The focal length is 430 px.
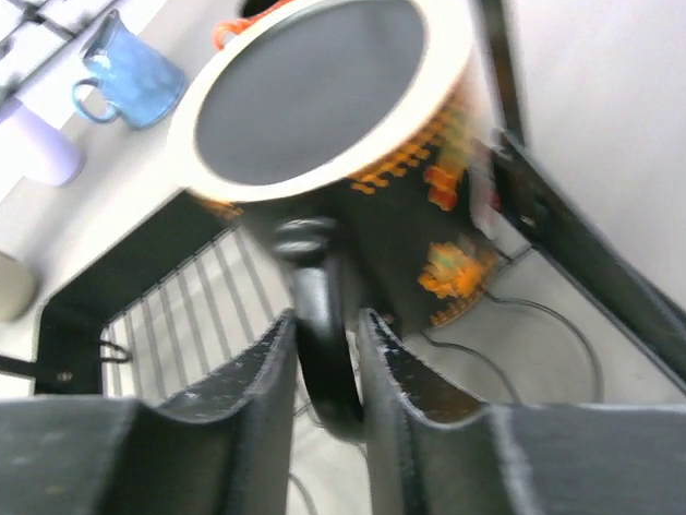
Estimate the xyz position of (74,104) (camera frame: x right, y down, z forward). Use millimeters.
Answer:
(-287, -164, 452)

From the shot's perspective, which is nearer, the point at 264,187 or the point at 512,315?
the point at 264,187

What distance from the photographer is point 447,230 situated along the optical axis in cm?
15.2

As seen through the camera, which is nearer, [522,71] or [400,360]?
[400,360]

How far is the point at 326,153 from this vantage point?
12.7cm

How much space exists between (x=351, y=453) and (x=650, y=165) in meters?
0.208

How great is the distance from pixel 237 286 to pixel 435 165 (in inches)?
7.40

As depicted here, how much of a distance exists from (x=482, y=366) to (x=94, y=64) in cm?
48.6

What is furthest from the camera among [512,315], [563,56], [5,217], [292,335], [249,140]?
[5,217]

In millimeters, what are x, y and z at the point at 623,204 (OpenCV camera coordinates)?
(142, -27, 215)

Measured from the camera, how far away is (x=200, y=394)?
77 millimetres

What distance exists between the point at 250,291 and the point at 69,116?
576 millimetres

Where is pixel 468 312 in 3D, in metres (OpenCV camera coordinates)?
(0.060, 0.027, 0.205)

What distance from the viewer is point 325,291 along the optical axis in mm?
125

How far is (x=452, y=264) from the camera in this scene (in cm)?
16.3

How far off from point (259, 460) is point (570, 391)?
14.9 centimetres

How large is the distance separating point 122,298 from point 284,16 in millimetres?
240

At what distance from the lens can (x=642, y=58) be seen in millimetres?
249

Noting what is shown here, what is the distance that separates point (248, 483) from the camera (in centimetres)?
6.0

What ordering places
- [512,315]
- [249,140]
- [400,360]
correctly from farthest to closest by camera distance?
[512,315] > [249,140] > [400,360]

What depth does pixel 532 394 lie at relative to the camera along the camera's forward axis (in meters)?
0.176

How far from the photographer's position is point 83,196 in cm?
49.8

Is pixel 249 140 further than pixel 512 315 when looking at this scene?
No
